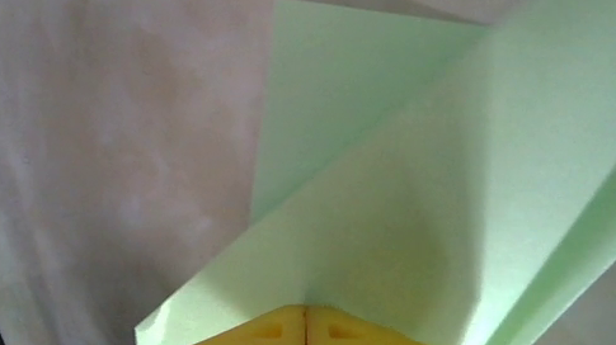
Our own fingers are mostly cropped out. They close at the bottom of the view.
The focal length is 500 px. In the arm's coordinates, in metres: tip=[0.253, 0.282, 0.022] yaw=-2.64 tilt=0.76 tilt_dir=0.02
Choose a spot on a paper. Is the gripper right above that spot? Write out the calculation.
Paper: at (426, 230)
Spot straight below the gripper: (343, 310)
Gap right in the picture ≈ 0.021 m
Gap up in the picture ≈ 0.022 m
Picture right, in the arm's axes = (cos(yaw), sin(yaw)) = (cos(-2.64), sin(-2.64)) = (-0.877, -0.481)
Picture up, in the arm's axes = (-sin(yaw), cos(yaw)) = (0.481, -0.877)
Move = gap right × picture right + gap up × picture up = 0.021 × (-0.877, -0.481) + 0.022 × (0.481, -0.877) = (-0.008, -0.029) m
Goal = tip + move = (0.253, 0.282) + (-0.008, -0.029) = (0.245, 0.253) m
Distance to move = √((-0.008)² + (-0.029)²) = 0.030 m
Lined up (within 0.02 m)? 0.030 ≥ 0.02, so no
